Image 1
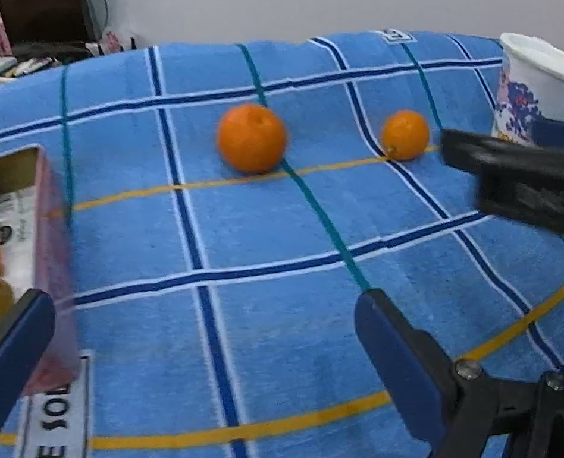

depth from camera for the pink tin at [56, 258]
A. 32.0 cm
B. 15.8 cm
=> B
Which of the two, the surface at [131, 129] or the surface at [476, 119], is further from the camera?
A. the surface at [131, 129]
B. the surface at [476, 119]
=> B
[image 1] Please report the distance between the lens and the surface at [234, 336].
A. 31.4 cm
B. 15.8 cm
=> B
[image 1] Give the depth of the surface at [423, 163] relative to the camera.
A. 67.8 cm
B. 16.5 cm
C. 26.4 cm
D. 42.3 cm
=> C
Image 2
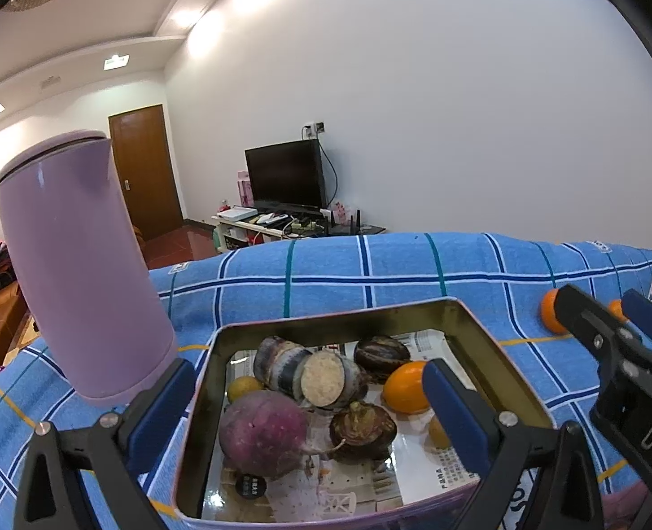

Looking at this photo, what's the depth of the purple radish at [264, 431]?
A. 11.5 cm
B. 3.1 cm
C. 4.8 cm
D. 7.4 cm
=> A
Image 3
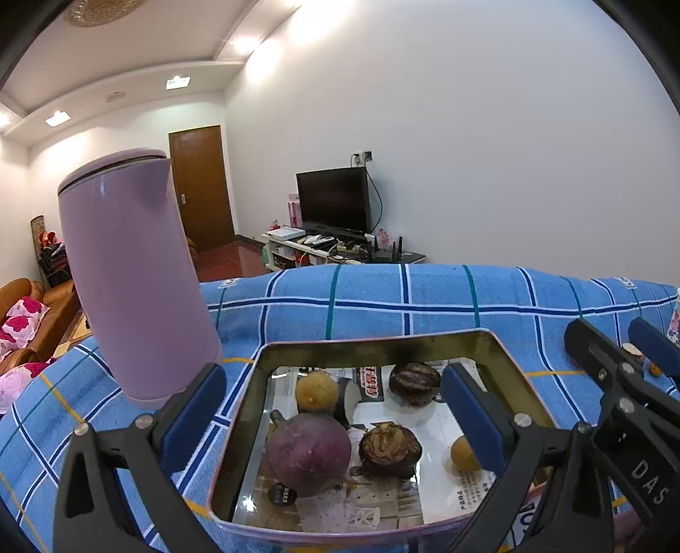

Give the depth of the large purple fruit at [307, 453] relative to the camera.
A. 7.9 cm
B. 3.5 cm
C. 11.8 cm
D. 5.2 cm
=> C
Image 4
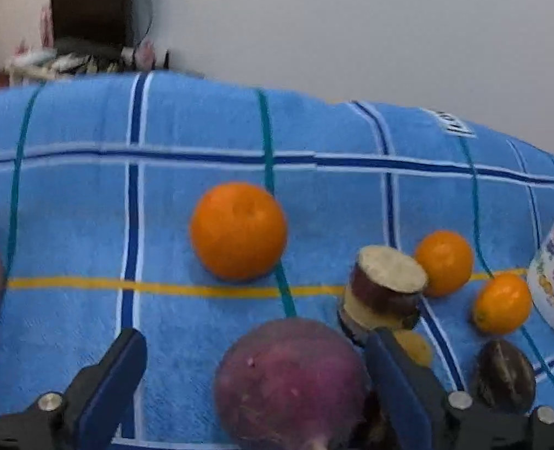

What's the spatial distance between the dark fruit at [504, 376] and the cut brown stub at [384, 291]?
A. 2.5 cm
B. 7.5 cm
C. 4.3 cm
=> B
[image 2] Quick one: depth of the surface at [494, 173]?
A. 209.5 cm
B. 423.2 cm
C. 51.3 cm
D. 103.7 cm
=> D
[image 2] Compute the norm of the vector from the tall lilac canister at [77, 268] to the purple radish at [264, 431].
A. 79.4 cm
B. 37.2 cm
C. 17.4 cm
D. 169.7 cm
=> C
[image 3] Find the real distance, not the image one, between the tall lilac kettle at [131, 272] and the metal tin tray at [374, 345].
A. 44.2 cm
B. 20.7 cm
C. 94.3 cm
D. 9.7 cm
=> B
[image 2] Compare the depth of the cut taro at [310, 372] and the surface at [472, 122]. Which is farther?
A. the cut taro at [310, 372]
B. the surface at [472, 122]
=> B
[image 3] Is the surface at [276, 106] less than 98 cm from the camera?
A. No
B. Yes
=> A
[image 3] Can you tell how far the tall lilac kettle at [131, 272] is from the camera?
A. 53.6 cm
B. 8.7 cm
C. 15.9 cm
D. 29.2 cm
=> C
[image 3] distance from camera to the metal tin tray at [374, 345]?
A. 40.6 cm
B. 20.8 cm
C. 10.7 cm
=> B
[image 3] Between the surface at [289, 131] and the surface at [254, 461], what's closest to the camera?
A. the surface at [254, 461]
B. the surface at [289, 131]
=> A
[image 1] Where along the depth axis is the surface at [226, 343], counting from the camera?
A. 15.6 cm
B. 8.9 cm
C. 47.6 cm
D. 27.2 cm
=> A
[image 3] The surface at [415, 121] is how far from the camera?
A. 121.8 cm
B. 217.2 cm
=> A
